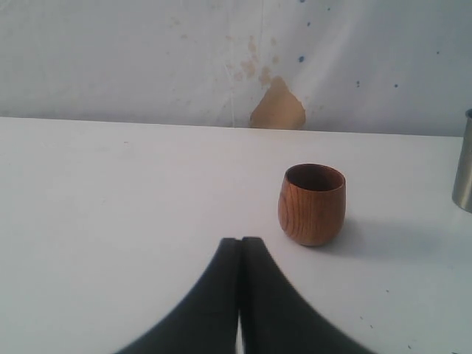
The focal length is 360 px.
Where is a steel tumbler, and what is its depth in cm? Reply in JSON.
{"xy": [464, 173], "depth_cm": 47.8}
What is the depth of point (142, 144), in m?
0.67
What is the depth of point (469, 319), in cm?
32.6
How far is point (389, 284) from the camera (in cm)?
36.4
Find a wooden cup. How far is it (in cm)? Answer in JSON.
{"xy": [312, 203], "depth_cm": 38.1}
